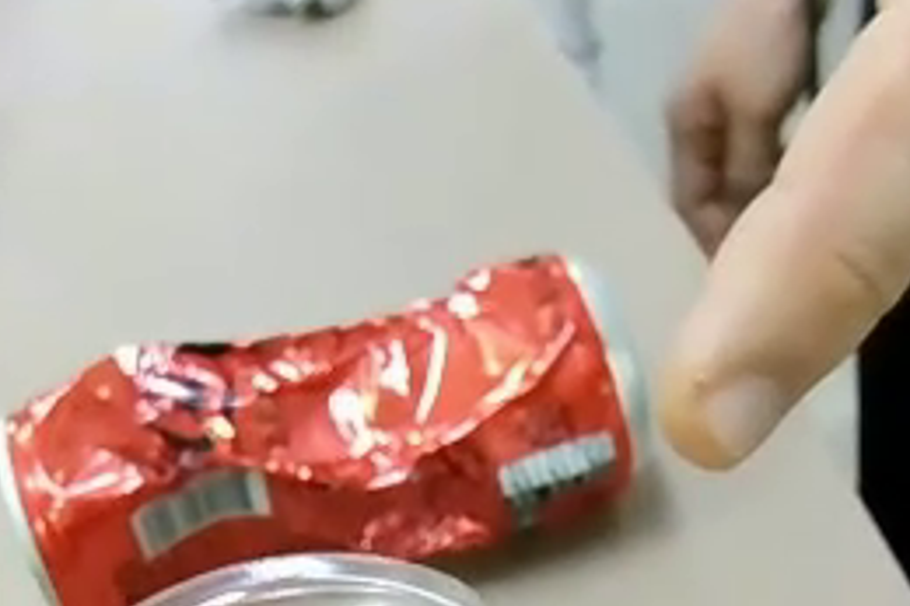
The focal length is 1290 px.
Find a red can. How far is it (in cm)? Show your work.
Position in the image: (337, 432)
Opposite edges: (18, 515), (616, 381)
Span in pixels = √((616 - 18)² + (515 - 381)²) = 613 px
Physical span ≈ 11.6 cm
Depth = focal length × physical span / span in pixels = 1290 × 11.6 / 613 = 24.4 cm
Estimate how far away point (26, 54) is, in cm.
54.8
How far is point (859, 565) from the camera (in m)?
0.24
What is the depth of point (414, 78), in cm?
43.7
